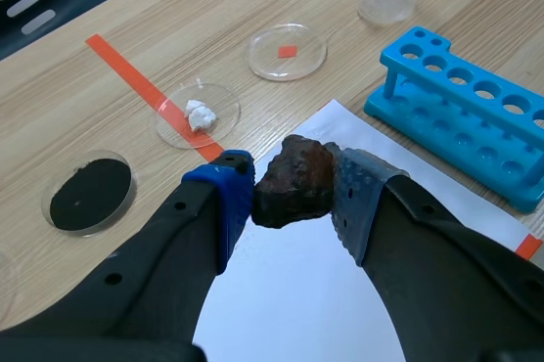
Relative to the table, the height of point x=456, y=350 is 198 mm.
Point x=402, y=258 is 189 mm above the table.
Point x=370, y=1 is 23 mm above the table.
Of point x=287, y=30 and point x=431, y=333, point x=287, y=30 is lower.
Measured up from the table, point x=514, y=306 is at 218 mm.
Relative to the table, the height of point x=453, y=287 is 204 mm.
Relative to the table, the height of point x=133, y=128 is 0 mm.
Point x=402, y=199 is 198 mm above the table.
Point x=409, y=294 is 186 mm above the table.
